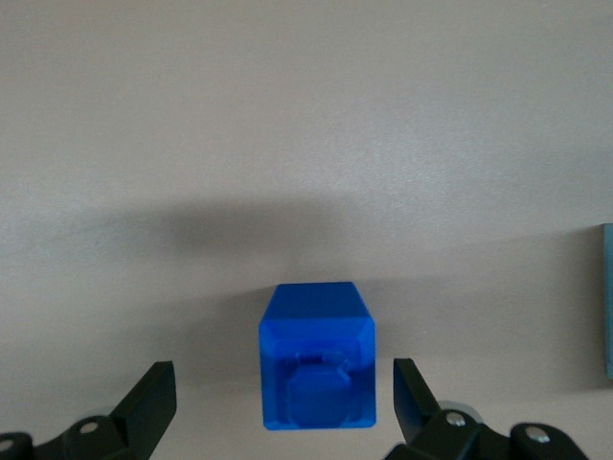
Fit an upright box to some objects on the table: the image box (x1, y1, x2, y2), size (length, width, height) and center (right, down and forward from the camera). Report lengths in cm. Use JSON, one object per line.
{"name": "blue plastic block", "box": [260, 282, 375, 430], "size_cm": [4.5, 4.5, 8.3], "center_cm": [0.5, 5.3, 17.2]}

